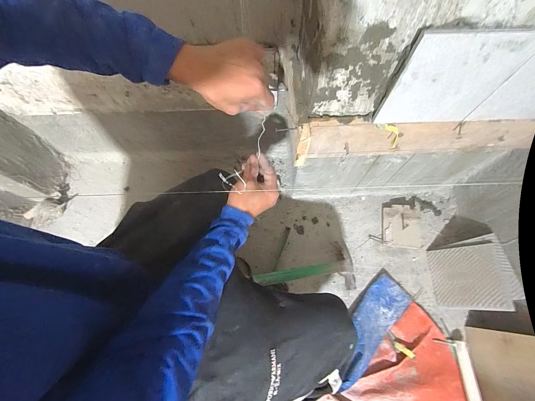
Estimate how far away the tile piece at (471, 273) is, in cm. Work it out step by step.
Edges: (430, 275), (514, 276)
Actual size parallel to the image plane ≈ 20.9 cm
Size in pixels = √((514 - 430)² + (276 - 275)²) = 84 px
Focal length ≈ 240 px
Distance = focal length · actual size / size in pixels = 240 · 20.9 / 84 = 59.7 cm
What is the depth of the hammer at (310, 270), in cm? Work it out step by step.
Edges: (252, 276), (355, 281)
Actual size parallel to the image plane ≈ 25.3 cm
Size in pixels = √((355 - 252)² + (281 - 276)²) = 103 px
Distance = focal length · actual size / size in pixels = 240 · 25.3 / 103 = 59.0 cm
